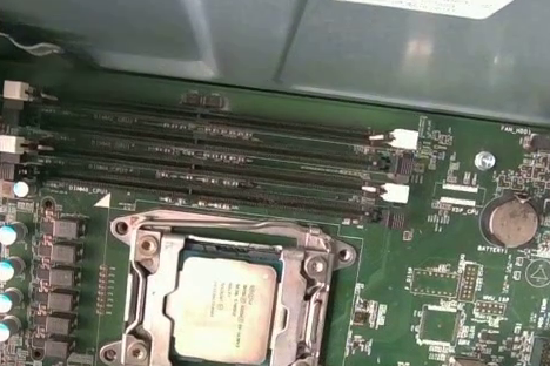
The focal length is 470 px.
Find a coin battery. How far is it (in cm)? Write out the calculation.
Position in the image: (515, 219)
Opposite edges: (482, 222), (538, 222)
Span in the image = 538 − 482 = 56 px
Actual span ≈ 2.3 cm
Distance = focal length × actual span ÷ span in the image = 470 × 2.3 ÷ 56 = 19.3 cm
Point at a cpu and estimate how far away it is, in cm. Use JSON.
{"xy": [222, 306], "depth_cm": 19.4}
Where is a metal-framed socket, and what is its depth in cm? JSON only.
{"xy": [139, 251], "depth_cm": 19.3}
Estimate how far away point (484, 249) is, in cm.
20.1
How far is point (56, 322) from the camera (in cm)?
19.6
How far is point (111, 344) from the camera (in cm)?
20.3
